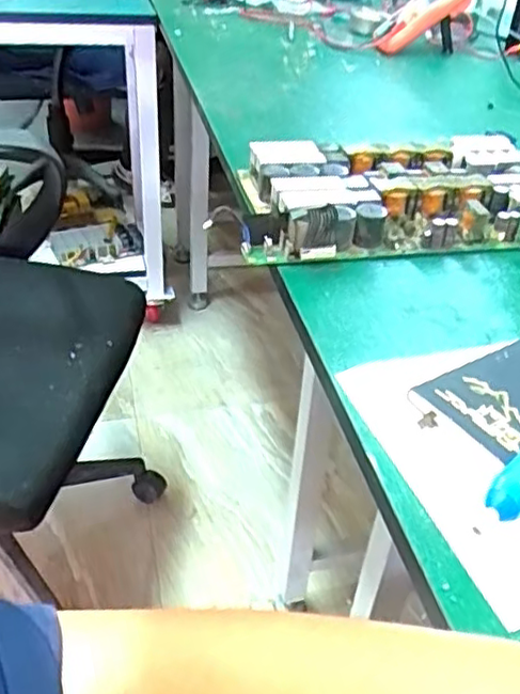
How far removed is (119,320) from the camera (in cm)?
104.7

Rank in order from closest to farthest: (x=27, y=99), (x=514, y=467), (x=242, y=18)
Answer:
(x=514, y=467)
(x=242, y=18)
(x=27, y=99)

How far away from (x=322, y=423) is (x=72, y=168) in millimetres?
1978

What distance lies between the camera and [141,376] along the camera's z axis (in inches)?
66.34

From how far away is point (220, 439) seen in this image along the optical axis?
157.0cm

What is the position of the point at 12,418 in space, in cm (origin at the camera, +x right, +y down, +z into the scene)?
(-29.9, 8.6, 84.1)

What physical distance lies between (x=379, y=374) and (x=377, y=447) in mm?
79

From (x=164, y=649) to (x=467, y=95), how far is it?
1035mm

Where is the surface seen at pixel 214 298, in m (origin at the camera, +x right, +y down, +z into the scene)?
(-0.129, -0.136, 1.967)

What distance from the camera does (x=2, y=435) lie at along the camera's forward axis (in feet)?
2.71

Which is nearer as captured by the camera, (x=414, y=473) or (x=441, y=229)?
(x=414, y=473)

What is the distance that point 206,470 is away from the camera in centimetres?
149.3

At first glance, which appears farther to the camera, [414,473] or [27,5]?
[27,5]

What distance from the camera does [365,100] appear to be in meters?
1.04

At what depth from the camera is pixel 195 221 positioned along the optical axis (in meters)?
1.95

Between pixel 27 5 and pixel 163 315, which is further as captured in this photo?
pixel 163 315

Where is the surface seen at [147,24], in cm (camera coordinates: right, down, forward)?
(-21.9, -63.2, 138.3)

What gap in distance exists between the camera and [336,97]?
3.489 feet

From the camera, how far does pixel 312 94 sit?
107.9cm

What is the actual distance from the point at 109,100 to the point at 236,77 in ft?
4.29

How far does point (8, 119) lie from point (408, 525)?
235.8 centimetres

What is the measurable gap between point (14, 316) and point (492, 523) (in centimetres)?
84.5

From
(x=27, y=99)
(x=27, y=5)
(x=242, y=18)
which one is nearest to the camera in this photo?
(x=242, y=18)
